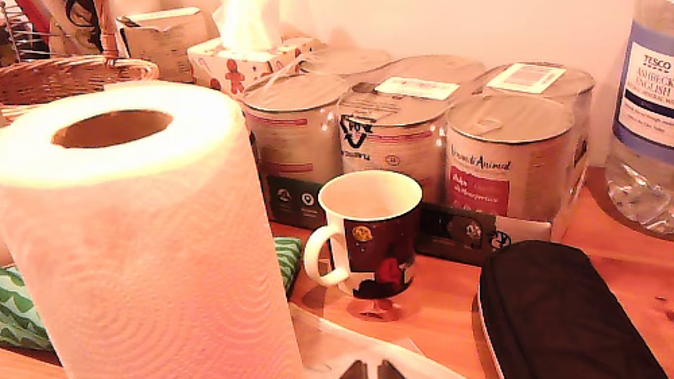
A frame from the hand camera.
Lengthwise, the mug comes in at around 11 centimeters.
A gripper closing on the mug needs an opening of about 8 centimeters.
